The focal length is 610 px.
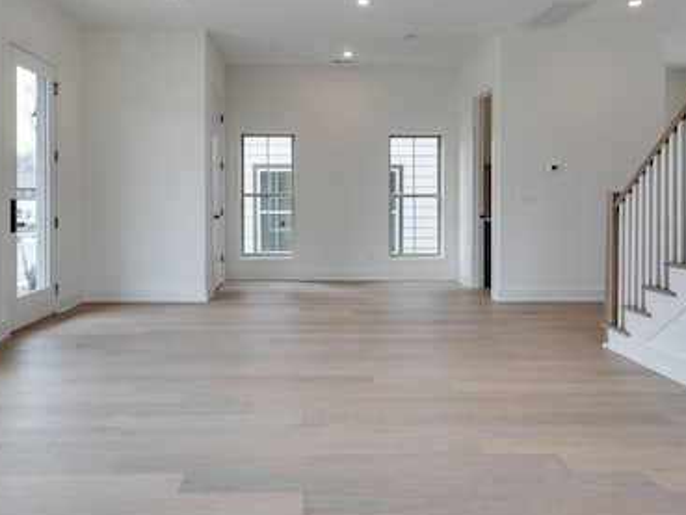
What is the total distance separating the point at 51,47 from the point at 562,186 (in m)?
5.60

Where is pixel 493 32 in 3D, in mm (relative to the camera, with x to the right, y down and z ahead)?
(1677, -2540, 6949)

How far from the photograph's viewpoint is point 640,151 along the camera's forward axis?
7.10m

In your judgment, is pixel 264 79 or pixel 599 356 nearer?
pixel 599 356

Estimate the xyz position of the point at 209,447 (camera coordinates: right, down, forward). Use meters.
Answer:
(-0.59, 0.83, 2.65)

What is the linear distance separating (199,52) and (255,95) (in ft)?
6.73

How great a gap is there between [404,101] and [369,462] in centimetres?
700

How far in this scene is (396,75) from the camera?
874cm

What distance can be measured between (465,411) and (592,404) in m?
0.72

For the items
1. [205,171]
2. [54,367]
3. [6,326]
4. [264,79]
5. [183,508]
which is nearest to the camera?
[183,508]

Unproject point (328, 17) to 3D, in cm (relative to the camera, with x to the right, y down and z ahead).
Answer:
(-17, -249, 626)

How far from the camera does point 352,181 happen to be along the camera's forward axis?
880cm

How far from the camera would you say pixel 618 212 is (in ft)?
15.6

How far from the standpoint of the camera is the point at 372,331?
5.27 meters

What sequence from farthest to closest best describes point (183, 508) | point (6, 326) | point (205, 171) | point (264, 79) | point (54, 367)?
1. point (264, 79)
2. point (205, 171)
3. point (6, 326)
4. point (54, 367)
5. point (183, 508)

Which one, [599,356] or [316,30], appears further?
[316,30]

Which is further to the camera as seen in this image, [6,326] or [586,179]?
[586,179]

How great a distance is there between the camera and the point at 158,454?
2558 millimetres

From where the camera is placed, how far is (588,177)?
7.12m

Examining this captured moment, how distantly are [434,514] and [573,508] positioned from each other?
0.49 metres

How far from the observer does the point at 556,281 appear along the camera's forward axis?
23.5 feet

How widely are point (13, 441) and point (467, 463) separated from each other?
1.98m

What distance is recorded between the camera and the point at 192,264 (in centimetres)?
673
